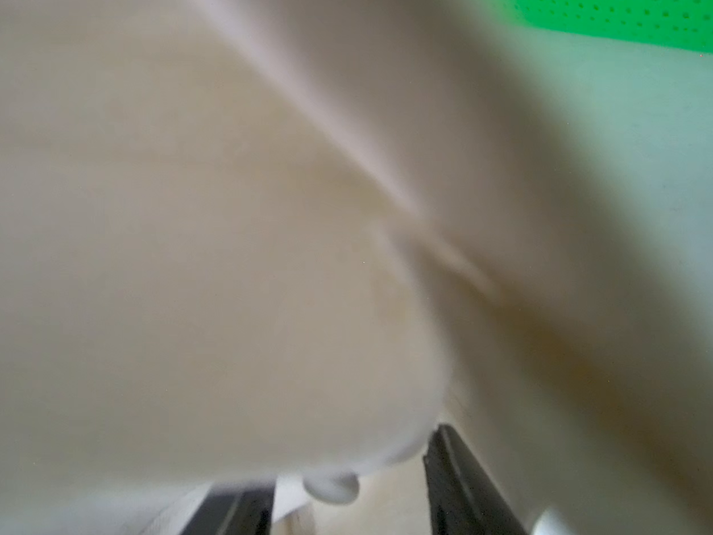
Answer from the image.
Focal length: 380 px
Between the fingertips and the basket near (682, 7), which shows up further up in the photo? the basket near (682, 7)
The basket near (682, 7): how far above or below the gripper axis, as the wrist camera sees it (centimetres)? up: 9.3 centimeters
